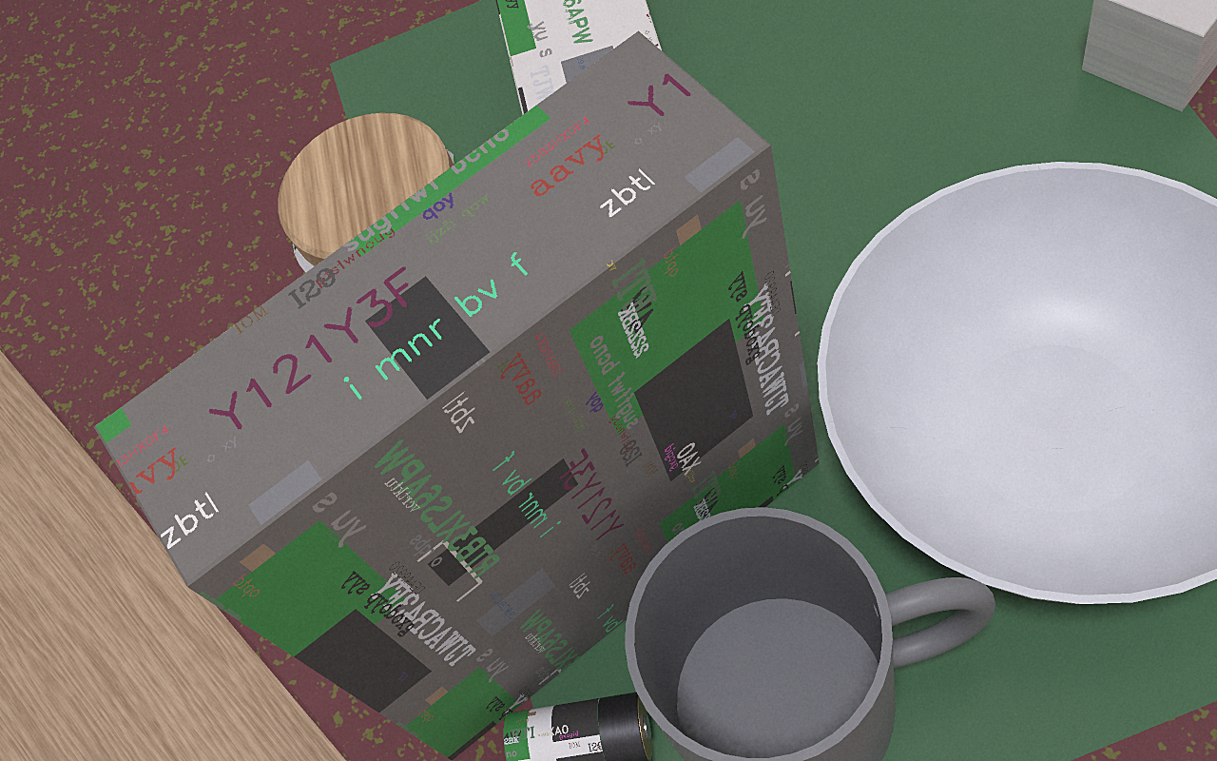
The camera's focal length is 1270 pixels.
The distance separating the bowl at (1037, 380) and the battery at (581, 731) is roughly 0.224m.
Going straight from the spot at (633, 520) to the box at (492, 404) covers 0.118m.
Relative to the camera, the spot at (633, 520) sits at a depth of 0.438m.
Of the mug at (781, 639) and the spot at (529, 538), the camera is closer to the spot at (529, 538).
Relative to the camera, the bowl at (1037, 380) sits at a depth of 0.503m.
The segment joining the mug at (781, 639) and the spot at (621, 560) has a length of 0.072m.
